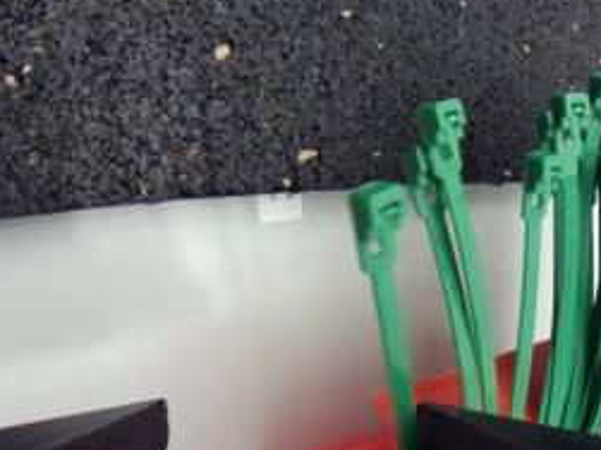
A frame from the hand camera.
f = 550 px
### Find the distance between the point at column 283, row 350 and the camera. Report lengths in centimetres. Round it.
17 centimetres

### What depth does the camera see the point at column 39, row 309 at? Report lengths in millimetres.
133 millimetres

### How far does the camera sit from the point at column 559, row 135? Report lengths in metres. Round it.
0.11 metres

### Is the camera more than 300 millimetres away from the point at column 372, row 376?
No

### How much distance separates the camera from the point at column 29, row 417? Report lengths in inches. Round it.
5 inches

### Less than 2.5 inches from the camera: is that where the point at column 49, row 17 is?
No

